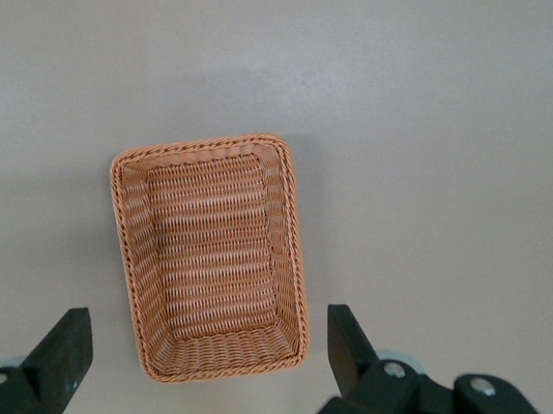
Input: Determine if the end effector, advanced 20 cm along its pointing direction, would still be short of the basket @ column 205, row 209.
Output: yes
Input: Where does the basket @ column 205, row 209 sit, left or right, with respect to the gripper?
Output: left
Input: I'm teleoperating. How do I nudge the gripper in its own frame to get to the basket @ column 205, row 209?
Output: 3.1 cm left, 5.2 cm down and 42.5 cm forward
